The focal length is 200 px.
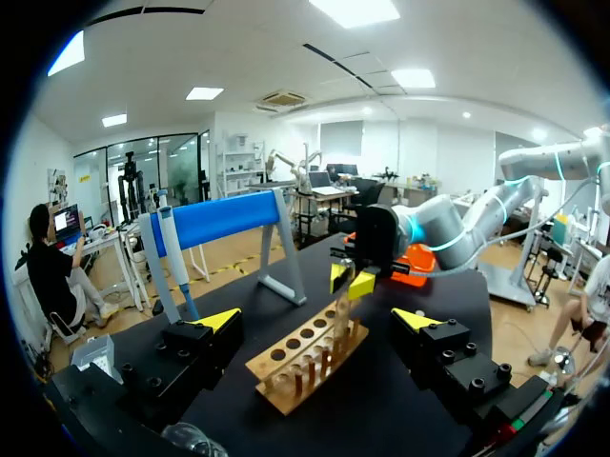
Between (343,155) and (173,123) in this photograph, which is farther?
(343,155)

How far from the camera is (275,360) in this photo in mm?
263

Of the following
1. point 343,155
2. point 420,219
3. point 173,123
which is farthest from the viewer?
point 343,155

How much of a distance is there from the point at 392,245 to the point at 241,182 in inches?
188.25

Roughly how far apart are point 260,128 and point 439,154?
180.77 inches

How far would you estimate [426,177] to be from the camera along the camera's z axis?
11.272 feet

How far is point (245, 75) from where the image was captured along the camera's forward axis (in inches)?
87.82

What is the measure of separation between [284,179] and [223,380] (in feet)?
18.046

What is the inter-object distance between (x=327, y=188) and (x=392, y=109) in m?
2.971

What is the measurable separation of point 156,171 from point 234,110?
2.595 m

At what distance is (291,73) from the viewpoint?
235.4cm

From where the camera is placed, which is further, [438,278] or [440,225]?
[438,278]

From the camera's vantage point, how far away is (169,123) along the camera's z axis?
11.793ft

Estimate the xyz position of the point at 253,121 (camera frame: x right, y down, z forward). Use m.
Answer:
(-1.604, -3.020, 4.408)

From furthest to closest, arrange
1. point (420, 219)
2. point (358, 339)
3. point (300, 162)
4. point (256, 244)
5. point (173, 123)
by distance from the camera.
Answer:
1. point (173, 123)
2. point (300, 162)
3. point (256, 244)
4. point (420, 219)
5. point (358, 339)

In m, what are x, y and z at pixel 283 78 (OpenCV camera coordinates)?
(-0.522, -2.622, 2.519)

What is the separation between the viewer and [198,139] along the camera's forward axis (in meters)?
4.566

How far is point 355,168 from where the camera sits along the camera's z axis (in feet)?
17.715

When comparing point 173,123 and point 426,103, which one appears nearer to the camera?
point 426,103

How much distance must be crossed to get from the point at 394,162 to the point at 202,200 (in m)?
5.458

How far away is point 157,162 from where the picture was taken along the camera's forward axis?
3.849 metres

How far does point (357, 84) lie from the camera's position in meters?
2.712

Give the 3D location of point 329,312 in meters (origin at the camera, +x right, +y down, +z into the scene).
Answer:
(0.024, 0.130, 0.340)
